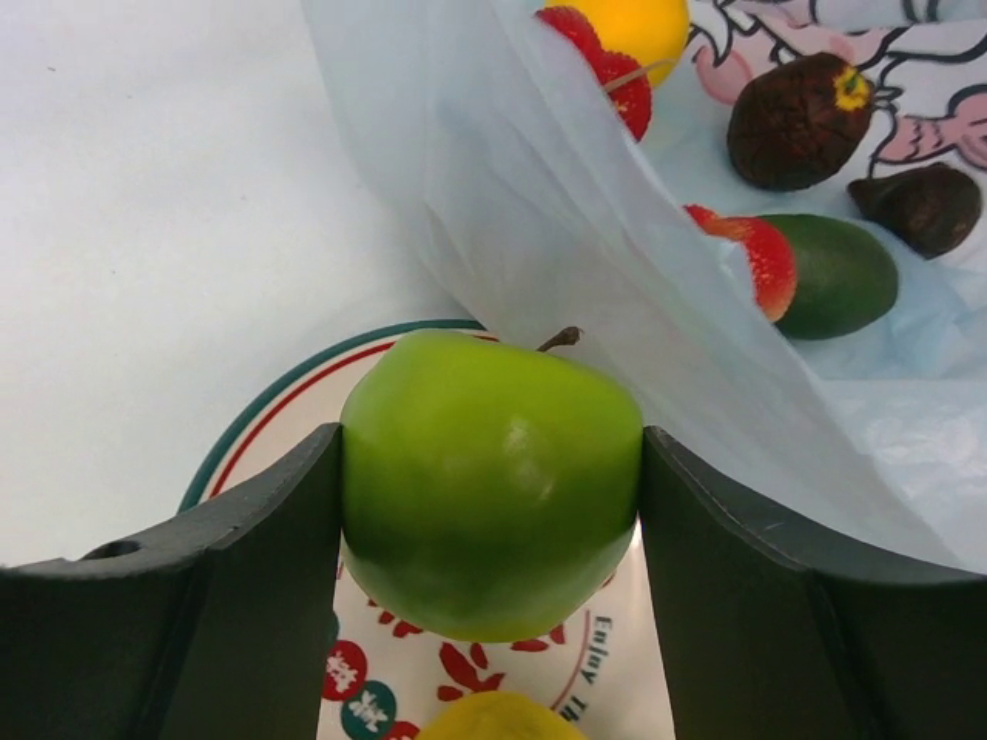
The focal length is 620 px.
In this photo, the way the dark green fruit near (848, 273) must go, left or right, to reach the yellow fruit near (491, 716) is left.
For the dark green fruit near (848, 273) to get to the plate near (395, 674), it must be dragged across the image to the left.
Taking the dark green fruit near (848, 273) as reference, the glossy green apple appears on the left side in the photo.
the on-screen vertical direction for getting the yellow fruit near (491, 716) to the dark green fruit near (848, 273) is up
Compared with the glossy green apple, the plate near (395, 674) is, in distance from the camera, farther.
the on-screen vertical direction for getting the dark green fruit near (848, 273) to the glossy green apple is down
